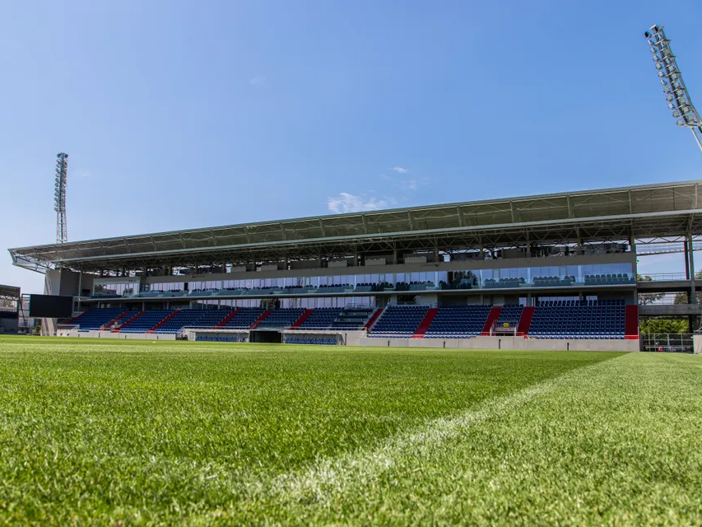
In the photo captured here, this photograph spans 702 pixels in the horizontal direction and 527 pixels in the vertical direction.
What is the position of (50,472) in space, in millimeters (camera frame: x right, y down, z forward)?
(-848, 589, 1341)

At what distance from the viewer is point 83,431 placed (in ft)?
6.10

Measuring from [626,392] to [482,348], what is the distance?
89.9 ft

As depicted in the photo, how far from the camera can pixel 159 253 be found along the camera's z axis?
43.7 metres

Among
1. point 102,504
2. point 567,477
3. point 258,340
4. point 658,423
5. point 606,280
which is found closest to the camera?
point 102,504

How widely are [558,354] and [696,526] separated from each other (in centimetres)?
1908

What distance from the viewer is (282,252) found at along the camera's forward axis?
144ft

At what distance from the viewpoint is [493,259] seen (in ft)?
121

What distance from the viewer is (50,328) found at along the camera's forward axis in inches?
1887

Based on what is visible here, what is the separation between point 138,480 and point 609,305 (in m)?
37.1

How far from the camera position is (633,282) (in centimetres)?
3291

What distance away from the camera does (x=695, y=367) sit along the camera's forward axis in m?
9.15

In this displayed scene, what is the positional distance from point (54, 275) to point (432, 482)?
188 feet

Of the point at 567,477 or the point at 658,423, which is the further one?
the point at 658,423

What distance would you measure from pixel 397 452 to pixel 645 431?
4.38 ft

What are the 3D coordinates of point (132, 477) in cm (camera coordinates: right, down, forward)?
(-61, 60, 134)

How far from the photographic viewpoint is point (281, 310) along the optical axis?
4284 centimetres

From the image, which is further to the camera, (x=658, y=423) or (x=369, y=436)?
(x=658, y=423)

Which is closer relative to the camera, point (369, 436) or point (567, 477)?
point (567, 477)

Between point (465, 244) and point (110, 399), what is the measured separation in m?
38.0

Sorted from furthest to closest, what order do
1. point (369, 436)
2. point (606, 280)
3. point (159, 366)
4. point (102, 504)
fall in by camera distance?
point (606, 280) → point (159, 366) → point (369, 436) → point (102, 504)

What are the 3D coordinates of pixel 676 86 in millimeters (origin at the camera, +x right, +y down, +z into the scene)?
(25040, -13690, 39129)

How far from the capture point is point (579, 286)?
34010 millimetres
